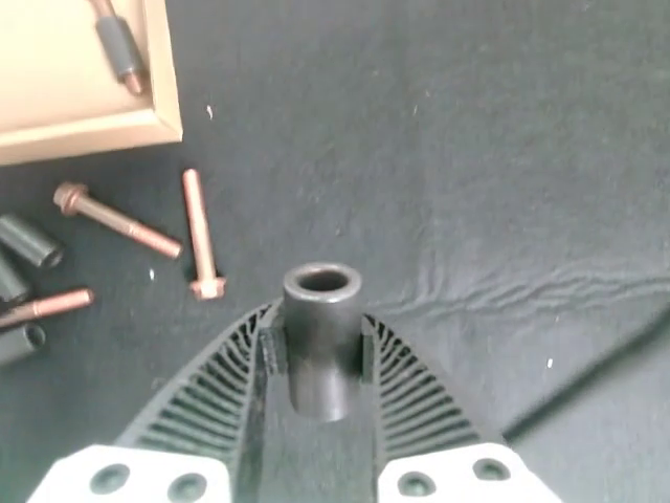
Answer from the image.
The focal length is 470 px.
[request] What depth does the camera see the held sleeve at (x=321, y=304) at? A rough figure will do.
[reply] 11 cm.
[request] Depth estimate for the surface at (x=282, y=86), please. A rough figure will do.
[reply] 27 cm.
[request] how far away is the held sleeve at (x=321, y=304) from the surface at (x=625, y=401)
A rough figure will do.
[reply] 24 cm.
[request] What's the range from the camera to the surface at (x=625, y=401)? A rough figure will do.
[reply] 27 cm.
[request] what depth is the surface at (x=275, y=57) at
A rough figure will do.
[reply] 27 cm.
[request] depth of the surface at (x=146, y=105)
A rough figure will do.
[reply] 27 cm.
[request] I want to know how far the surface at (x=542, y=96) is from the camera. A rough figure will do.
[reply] 27 cm.
